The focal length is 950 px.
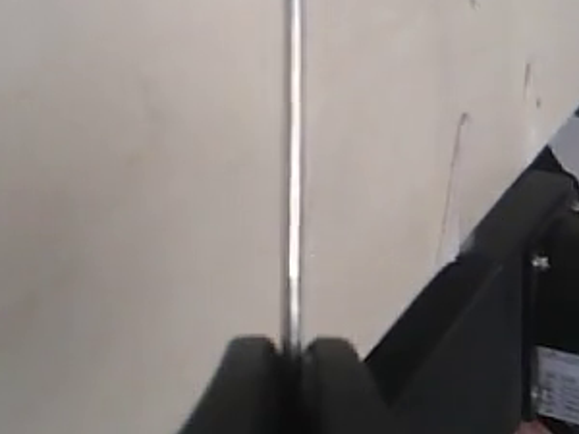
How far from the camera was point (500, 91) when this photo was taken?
1.504 feet

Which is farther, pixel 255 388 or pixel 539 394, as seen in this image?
pixel 539 394

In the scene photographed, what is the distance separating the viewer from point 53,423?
205mm

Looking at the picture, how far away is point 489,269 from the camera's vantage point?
0.413 m

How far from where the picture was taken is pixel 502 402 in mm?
448

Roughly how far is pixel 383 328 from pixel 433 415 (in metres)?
0.046

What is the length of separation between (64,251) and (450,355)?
220mm

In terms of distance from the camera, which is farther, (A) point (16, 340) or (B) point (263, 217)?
(B) point (263, 217)

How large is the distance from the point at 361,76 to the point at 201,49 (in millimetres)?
97

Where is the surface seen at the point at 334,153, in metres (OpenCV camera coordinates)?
(0.015, -0.021, 0.308)

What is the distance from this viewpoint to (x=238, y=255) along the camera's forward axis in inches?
10.35

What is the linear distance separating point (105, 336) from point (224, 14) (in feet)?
0.286

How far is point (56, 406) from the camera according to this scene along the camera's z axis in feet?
0.675

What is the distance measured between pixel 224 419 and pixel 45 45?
0.382 ft

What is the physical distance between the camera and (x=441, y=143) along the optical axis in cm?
39.4

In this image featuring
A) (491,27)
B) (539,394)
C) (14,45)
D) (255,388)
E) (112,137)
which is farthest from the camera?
(539,394)

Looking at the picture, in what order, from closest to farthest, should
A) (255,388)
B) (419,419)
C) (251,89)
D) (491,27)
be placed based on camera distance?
(255,388) → (251,89) → (419,419) → (491,27)

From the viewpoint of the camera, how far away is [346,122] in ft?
1.029

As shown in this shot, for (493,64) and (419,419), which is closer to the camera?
(419,419)

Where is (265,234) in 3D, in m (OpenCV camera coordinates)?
(-0.007, 0.005, 0.274)

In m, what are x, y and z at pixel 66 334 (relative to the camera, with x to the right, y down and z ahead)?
(-0.048, 0.025, 0.205)

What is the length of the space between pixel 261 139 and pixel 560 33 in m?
0.337

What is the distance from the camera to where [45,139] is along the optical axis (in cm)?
19.2
